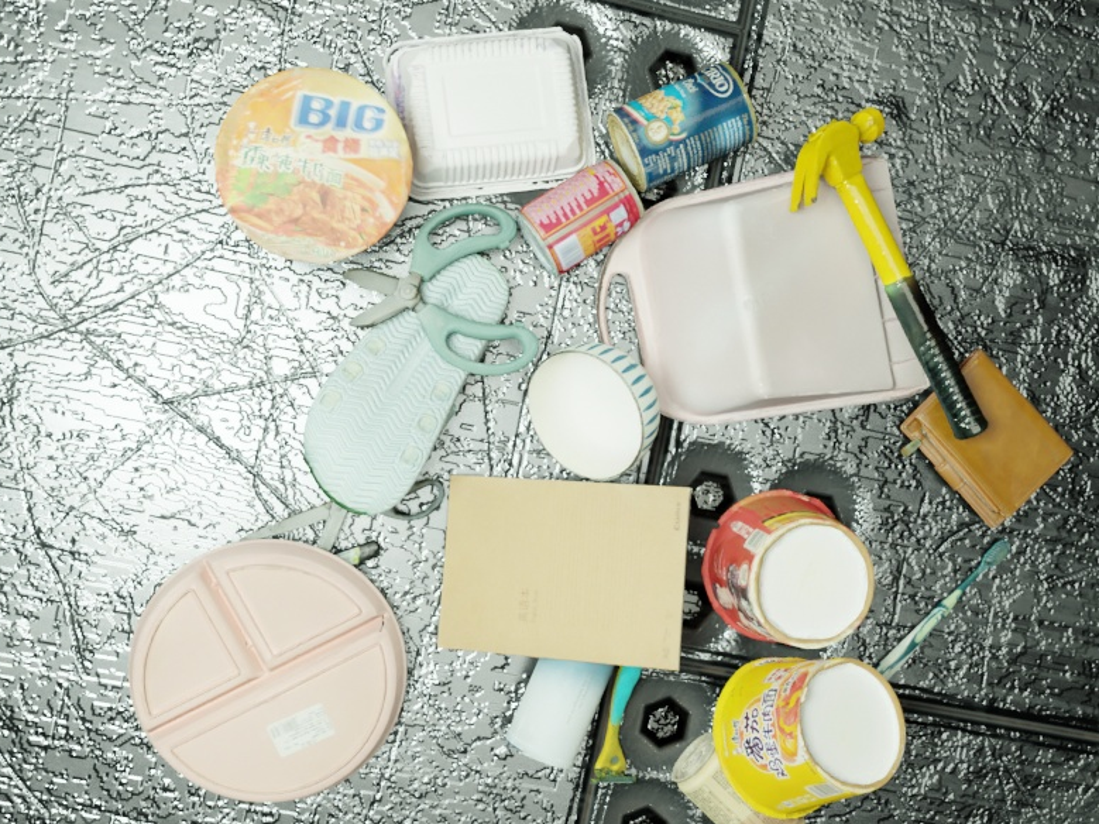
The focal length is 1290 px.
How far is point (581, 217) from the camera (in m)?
1.070
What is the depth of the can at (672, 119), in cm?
111.1
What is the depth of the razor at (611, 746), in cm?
113.4
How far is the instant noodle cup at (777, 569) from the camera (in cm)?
111.4
